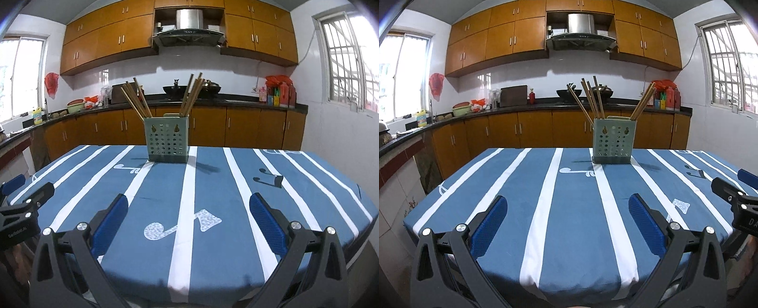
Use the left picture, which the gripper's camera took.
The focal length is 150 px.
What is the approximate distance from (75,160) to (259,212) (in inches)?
24.85

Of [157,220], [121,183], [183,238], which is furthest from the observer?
[121,183]

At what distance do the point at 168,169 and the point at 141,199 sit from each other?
0.146 m

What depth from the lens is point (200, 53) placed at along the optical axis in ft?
5.741

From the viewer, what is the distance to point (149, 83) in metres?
1.908

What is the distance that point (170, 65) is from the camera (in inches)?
71.51

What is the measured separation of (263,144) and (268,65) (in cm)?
131.7

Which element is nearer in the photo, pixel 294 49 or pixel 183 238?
pixel 183 238

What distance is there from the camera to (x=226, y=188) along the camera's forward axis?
0.338 meters

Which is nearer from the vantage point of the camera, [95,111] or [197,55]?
[95,111]

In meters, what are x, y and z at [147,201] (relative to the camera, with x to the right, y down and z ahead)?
(-0.089, 0.100, 0.290)

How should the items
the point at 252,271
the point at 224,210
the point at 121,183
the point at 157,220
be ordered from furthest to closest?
the point at 121,183
the point at 224,210
the point at 157,220
the point at 252,271

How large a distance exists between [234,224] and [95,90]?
2.613 metres

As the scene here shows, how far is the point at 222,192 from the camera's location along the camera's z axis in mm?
325

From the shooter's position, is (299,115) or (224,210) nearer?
(224,210)

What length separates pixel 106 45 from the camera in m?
1.332

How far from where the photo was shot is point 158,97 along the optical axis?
1972mm

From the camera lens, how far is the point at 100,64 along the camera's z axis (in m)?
1.664

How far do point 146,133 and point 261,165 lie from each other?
389 millimetres

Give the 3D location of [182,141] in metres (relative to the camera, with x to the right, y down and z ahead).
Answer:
(-0.020, -0.037, 0.441)

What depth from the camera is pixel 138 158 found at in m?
0.490

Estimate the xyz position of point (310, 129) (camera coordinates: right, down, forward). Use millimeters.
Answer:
(1591, -324, 1424)

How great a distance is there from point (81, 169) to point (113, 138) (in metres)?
1.358
